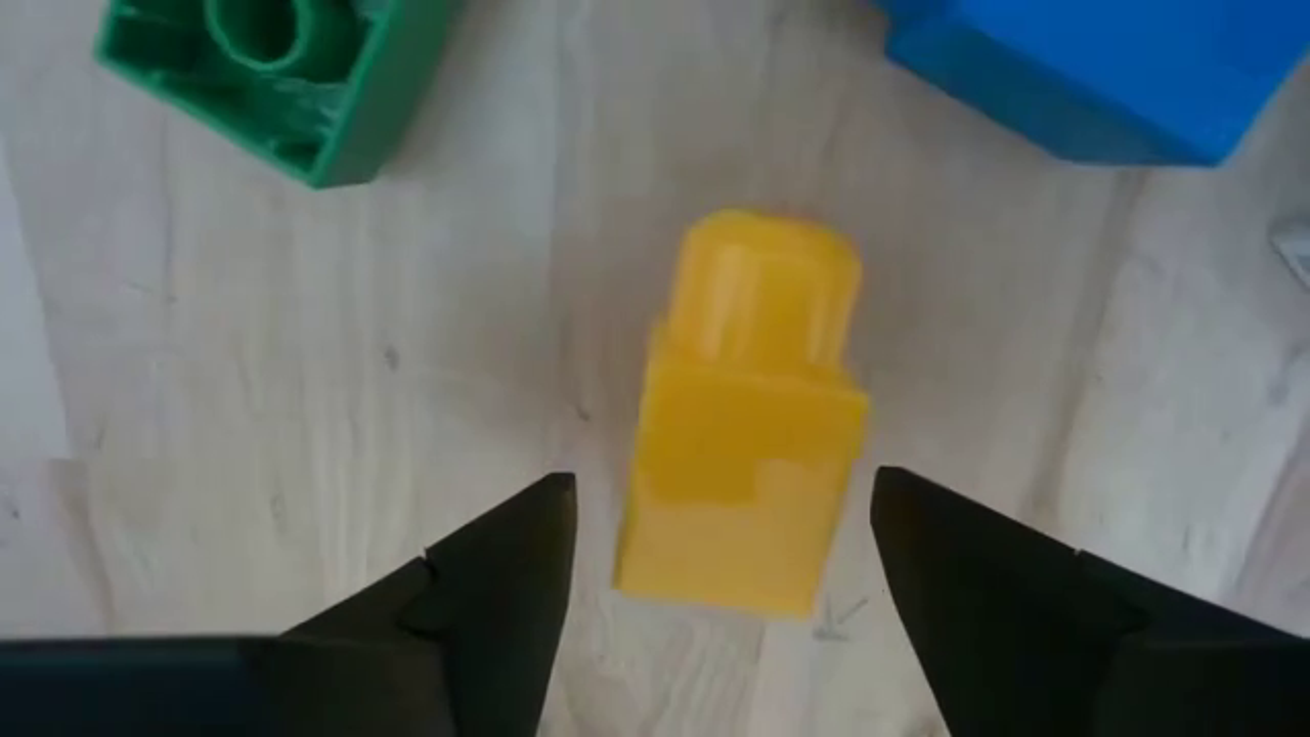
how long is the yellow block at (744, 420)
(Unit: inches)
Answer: 2.3 in
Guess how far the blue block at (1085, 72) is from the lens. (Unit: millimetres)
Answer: 77 mm
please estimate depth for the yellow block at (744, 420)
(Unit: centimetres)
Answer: 8.9 cm
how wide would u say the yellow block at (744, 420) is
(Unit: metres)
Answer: 0.030 m
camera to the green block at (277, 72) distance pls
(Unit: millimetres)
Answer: 87 mm
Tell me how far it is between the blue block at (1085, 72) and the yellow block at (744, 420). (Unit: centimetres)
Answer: 5.8 cm
